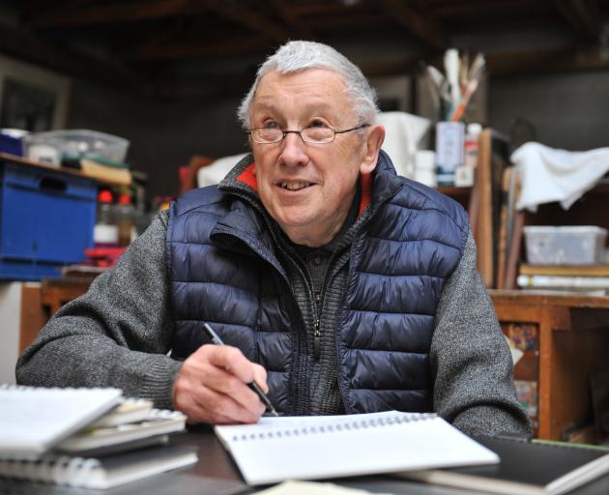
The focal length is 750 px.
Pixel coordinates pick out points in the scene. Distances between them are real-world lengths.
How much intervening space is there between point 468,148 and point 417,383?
4.68ft

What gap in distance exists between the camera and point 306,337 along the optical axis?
144 cm

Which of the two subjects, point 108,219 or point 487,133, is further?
point 108,219

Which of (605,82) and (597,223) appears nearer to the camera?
(597,223)

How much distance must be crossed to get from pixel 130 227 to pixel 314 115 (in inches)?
84.4

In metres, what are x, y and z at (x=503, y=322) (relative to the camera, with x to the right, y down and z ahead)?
(0.60, 0.22, 2.26)

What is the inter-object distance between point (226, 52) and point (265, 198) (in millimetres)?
5691

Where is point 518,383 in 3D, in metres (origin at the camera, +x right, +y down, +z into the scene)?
(0.63, 0.40, 2.21)

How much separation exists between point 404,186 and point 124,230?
212 centimetres

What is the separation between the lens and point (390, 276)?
1.48 m

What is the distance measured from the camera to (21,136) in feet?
10.4

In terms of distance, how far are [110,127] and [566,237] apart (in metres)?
5.65

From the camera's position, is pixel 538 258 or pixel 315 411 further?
pixel 538 258

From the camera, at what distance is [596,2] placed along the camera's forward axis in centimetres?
556

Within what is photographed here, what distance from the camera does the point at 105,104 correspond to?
7254mm

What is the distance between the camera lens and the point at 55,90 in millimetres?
6574

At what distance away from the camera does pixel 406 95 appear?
6.33 m

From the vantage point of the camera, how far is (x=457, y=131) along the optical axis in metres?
2.71

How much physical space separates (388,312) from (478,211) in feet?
4.05

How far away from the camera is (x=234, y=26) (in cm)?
689

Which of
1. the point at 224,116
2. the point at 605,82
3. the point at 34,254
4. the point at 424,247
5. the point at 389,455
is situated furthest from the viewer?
the point at 224,116

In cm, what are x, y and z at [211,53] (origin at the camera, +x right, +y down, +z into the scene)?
(-86, -179, 697)

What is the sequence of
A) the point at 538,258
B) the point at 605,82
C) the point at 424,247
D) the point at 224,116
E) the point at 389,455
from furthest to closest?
the point at 224,116, the point at 605,82, the point at 538,258, the point at 424,247, the point at 389,455
